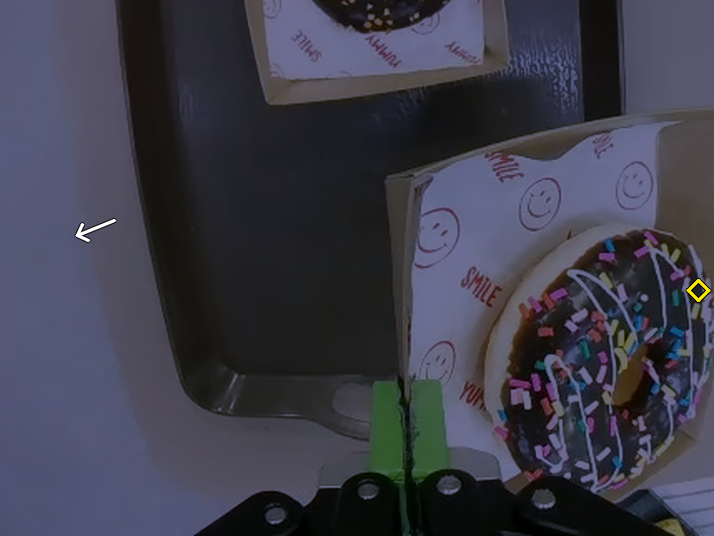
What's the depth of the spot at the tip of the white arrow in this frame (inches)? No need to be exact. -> 16 inches
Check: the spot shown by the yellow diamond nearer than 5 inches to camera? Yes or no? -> no
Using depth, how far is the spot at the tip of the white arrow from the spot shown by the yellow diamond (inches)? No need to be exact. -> 15 inches
